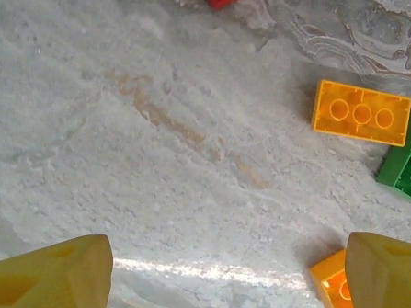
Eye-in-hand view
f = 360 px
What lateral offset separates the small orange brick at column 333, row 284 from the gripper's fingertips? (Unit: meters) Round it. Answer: Right: 0.07 meters
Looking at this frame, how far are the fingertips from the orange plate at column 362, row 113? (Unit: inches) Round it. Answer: 7 inches
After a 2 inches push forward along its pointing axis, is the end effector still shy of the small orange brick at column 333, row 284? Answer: Yes
